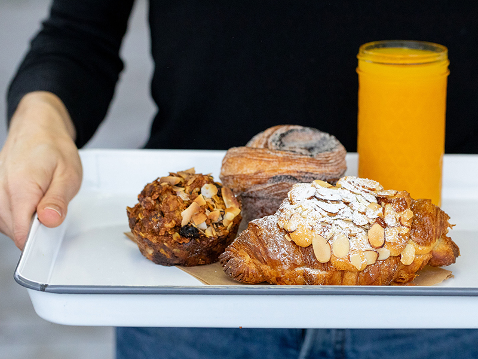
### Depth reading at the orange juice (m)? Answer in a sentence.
In camera coordinates, the orange juice has a depth of 0.705 meters.

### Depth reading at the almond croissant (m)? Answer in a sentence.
In camera coordinates, the almond croissant has a depth of 0.602 meters.

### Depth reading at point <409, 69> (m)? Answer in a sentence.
In camera coordinates, point <409, 69> has a depth of 0.685 meters.

